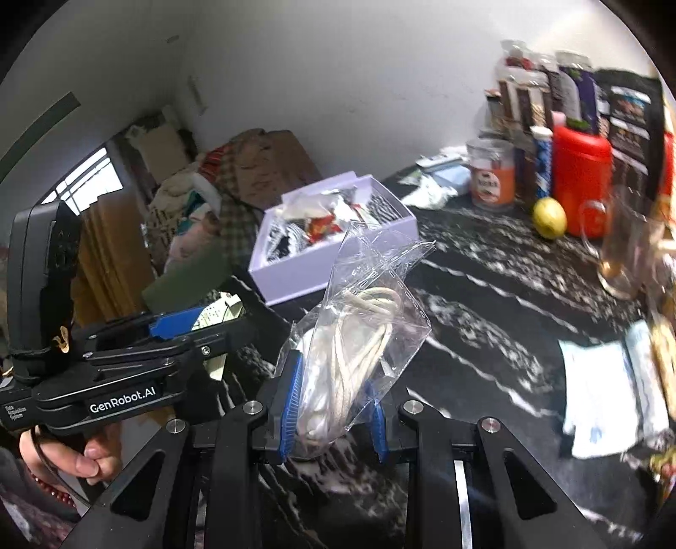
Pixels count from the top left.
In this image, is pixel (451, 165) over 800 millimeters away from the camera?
No
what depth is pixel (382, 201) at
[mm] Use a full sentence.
Pixel (382, 201) sits 399 millimeters from the camera.
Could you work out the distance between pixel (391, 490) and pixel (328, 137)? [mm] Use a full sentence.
The straight-line distance between pixel (391, 490) and pixel (328, 137) is 1027 millimeters.
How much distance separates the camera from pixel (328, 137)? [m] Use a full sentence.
In camera coordinates, pixel (328, 137) has a depth of 0.87 meters.
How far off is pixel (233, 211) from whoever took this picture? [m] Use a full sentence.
The distance between the lens and pixel (233, 211) is 0.84 meters.
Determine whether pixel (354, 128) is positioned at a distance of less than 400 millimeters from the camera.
No
